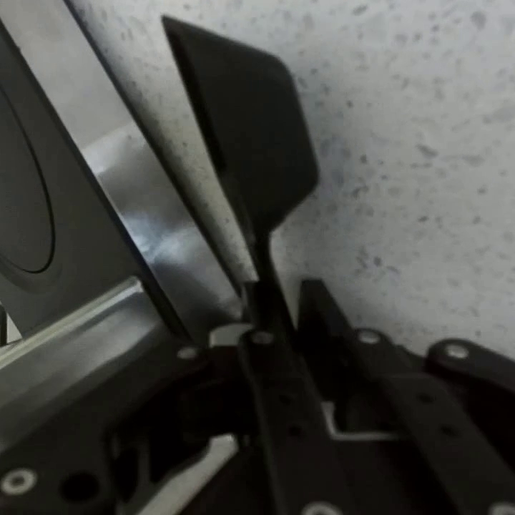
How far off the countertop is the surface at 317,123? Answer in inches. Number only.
0.0
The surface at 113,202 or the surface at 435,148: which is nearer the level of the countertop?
surface at 435,148
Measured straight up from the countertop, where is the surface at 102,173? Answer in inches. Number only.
1.2
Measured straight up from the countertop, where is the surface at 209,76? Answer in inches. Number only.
1.2
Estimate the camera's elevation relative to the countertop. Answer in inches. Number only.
4.8
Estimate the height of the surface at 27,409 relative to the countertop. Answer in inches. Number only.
3.5
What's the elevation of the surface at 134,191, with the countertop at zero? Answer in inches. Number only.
0.9
